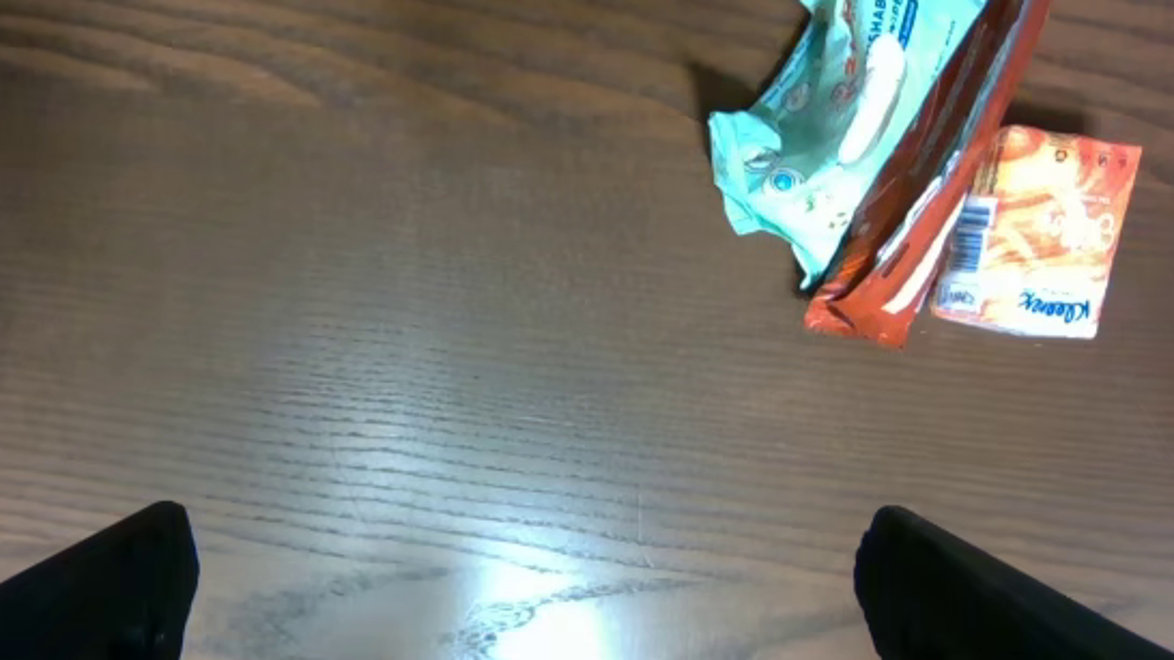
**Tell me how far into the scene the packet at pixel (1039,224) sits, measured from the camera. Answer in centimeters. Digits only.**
25.0

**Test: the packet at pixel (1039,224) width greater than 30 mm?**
yes

